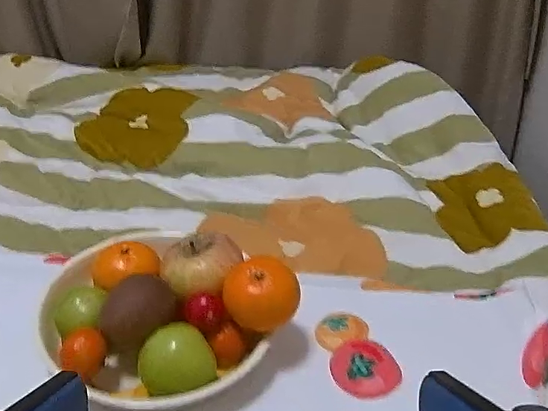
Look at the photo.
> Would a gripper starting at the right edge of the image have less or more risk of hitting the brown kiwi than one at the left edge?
less
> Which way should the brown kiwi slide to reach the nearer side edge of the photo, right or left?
left
